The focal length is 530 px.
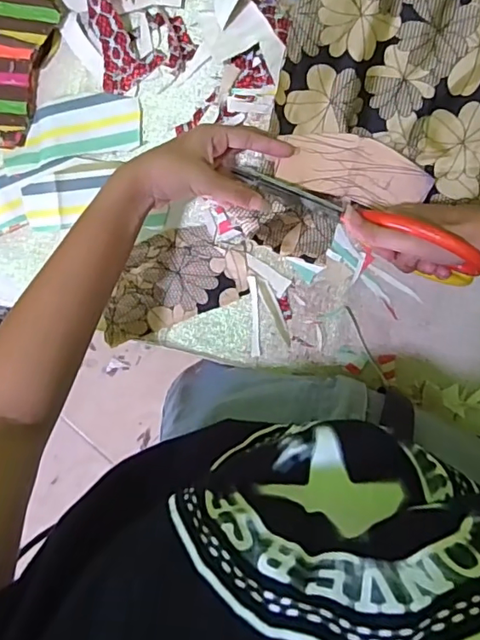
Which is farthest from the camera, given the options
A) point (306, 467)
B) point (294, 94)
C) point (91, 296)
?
point (294, 94)

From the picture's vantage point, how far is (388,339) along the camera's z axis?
0.49 metres

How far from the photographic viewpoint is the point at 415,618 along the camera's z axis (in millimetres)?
210

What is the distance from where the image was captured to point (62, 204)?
474 millimetres

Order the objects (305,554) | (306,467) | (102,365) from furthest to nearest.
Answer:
(102,365)
(306,467)
(305,554)

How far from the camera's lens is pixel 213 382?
0.51 meters

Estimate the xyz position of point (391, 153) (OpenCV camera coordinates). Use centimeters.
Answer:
(13.0, -14.4, 43.2)

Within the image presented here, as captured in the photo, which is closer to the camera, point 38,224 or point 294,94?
point 294,94

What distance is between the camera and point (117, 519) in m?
0.26

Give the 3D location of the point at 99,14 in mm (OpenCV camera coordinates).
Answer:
(-124, -266, 420)

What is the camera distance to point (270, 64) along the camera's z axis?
41.9 cm

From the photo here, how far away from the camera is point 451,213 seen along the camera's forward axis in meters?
0.37

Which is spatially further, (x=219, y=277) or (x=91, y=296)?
(x=219, y=277)

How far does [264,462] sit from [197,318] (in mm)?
240

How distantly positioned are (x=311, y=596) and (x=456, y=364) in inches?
13.30

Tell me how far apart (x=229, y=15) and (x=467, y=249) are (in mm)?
271

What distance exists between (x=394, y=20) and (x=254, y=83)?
13.2 cm

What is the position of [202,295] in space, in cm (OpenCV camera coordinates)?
(-3.6, -2.7, 50.0)

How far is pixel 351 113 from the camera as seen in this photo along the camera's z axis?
432 millimetres

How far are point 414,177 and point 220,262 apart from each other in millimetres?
188

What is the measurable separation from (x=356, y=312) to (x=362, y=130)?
0.17 meters

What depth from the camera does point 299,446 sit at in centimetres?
29.7

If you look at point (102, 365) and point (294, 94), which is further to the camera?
point (102, 365)
